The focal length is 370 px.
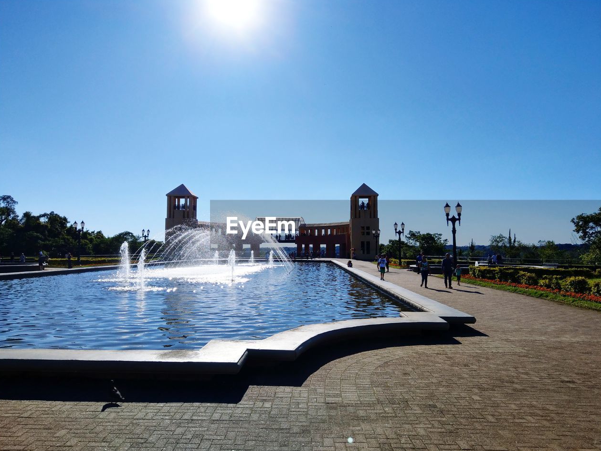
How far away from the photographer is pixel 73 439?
3.26 m

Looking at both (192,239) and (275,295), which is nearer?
(275,295)

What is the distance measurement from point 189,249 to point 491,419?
5578cm

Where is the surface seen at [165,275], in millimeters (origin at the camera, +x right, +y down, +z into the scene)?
(-8907, 3313, 24361)

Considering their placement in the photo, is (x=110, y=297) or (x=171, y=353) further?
(x=110, y=297)

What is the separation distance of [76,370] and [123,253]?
47.2 metres

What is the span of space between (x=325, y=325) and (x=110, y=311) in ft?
22.6

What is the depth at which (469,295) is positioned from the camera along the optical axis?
13.8m

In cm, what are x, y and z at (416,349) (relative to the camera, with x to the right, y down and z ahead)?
(203, 217, 640)

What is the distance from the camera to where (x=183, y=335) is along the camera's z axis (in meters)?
7.58

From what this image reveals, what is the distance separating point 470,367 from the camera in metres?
5.37

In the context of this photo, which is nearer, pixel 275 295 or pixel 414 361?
pixel 414 361

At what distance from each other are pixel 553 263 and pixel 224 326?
35383mm

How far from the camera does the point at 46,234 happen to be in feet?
179

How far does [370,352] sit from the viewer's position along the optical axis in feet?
20.4

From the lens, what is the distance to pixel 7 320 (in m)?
9.36

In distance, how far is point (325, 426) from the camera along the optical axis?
3.51 m

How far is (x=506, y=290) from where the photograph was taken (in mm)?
15746

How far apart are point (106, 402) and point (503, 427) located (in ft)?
13.5

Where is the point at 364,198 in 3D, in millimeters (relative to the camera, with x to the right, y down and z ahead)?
(9477, -4039, 54403)

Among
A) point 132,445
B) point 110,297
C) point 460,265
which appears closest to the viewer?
point 132,445

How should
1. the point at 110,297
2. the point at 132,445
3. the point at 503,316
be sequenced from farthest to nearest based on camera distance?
the point at 110,297, the point at 503,316, the point at 132,445

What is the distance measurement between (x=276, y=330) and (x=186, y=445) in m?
5.00
